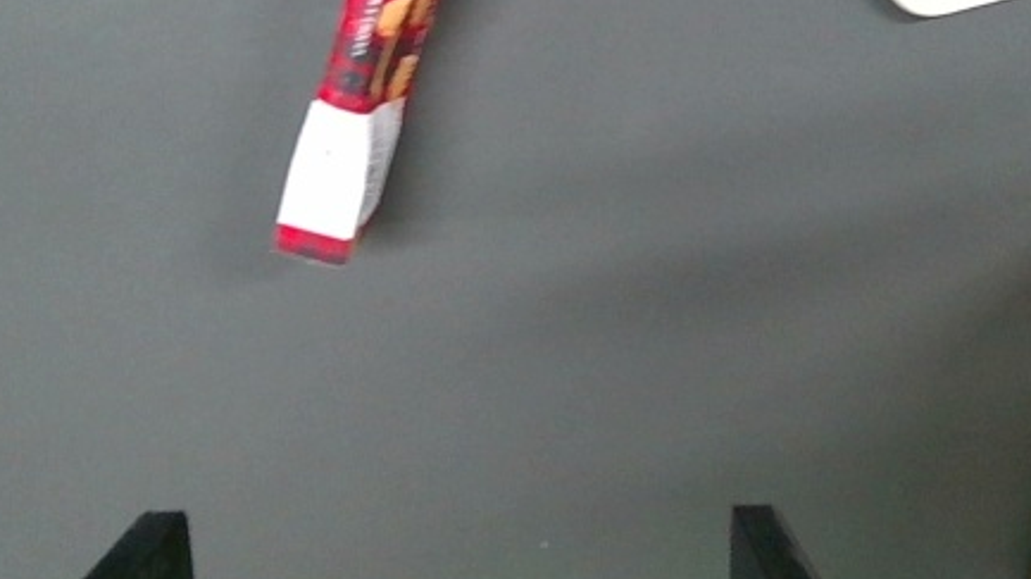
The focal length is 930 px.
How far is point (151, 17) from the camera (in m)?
0.583
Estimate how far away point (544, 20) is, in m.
0.588
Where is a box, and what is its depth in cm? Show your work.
Pixel: (370, 67)
Endpoints: (330, 63), (410, 87)
Span in pixels = sqrt((410 - 330)^2 + (87 - 63)^2) = 84 px
Physical span: about 5.0 cm
Depth = focal length * physical span / span in pixels = 930 * 5.0 / 84 = 55.4 cm
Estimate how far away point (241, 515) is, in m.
0.678
